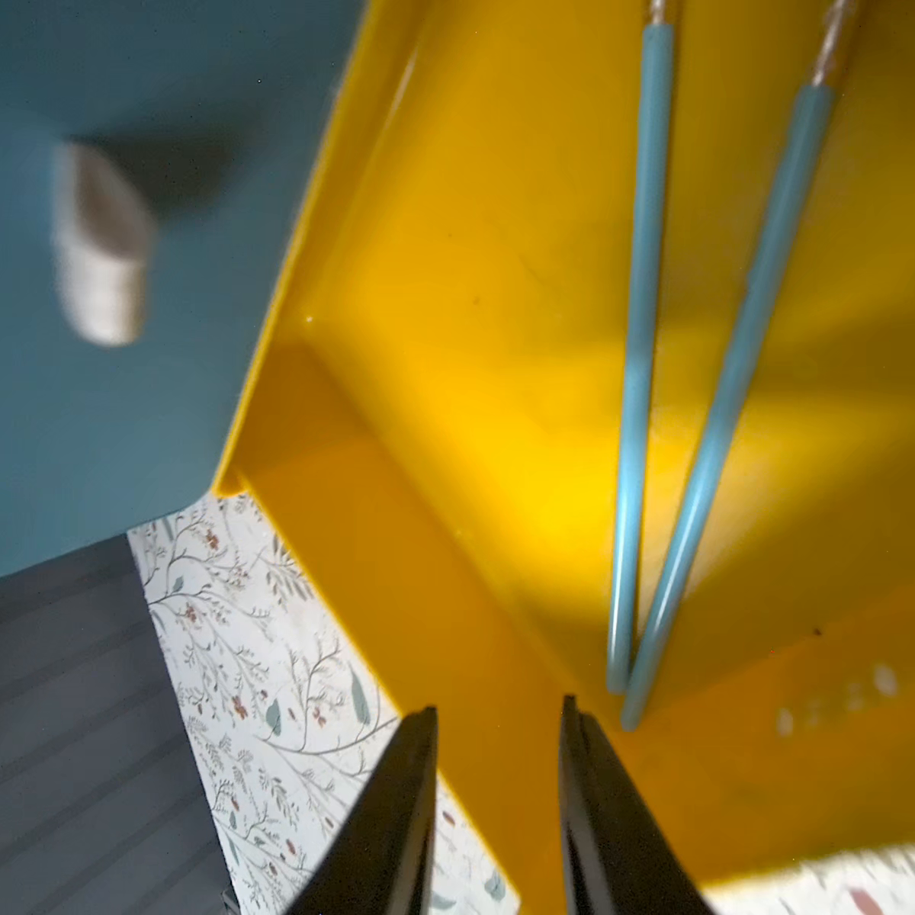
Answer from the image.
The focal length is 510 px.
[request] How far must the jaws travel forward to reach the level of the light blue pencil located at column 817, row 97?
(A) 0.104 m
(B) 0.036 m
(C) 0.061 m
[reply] (C) 0.061 m
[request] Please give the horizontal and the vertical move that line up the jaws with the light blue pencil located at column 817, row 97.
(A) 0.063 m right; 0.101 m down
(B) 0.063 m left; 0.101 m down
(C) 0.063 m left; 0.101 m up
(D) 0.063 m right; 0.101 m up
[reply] (D) 0.063 m right; 0.101 m up
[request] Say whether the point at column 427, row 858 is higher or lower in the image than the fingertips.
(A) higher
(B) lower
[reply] (B) lower
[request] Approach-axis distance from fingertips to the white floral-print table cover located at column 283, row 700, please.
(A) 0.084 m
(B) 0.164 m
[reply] (B) 0.164 m
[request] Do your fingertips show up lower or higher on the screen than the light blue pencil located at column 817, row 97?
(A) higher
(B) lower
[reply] (B) lower
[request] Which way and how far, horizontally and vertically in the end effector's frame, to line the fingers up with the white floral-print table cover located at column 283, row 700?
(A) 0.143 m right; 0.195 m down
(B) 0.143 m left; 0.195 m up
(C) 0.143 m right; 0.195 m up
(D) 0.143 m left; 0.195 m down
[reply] (D) 0.143 m left; 0.195 m down
